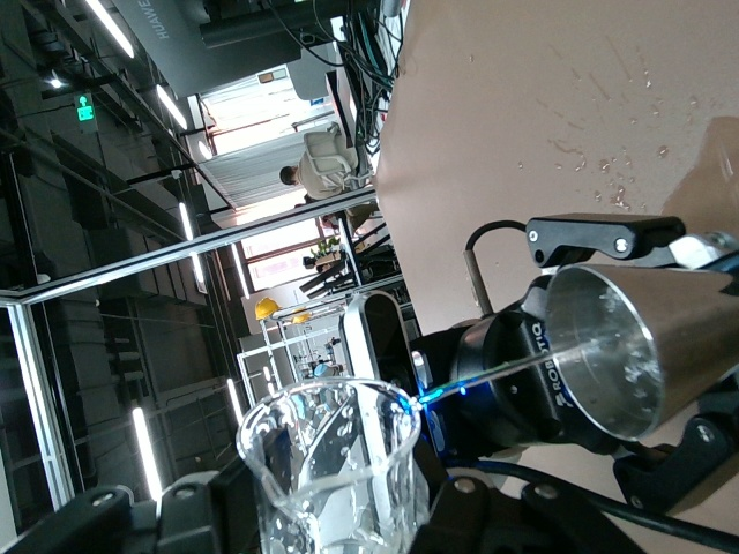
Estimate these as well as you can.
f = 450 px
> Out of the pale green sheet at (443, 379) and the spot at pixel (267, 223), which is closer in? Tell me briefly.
I'd need a view that shows the pale green sheet, and this one doesn't.
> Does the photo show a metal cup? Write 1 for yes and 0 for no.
1
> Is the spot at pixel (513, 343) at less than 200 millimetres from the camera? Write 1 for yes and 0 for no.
0
